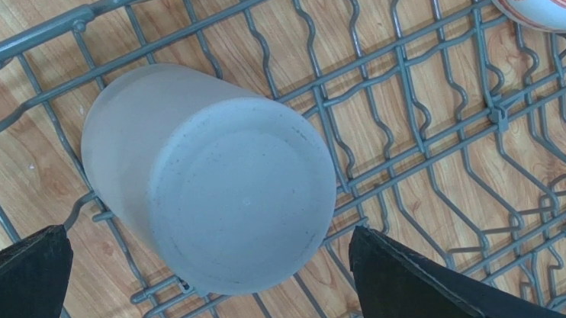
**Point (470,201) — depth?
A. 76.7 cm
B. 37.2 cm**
B

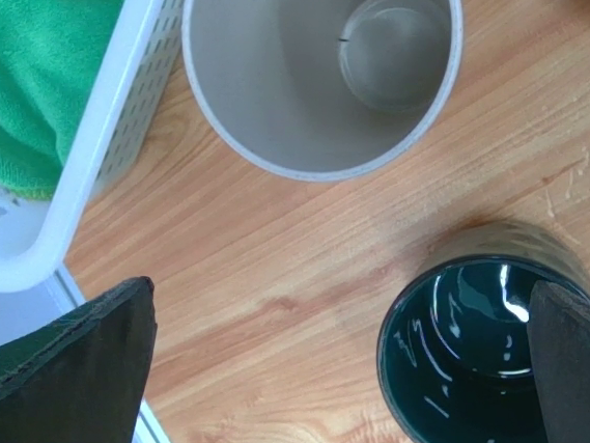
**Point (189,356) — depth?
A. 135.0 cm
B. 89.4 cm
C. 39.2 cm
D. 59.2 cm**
C

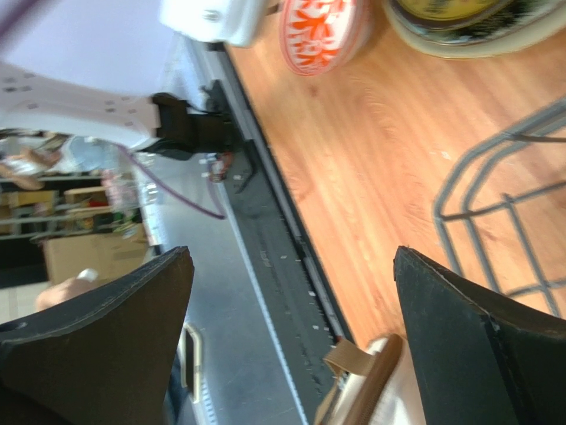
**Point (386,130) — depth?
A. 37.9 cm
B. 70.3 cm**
A

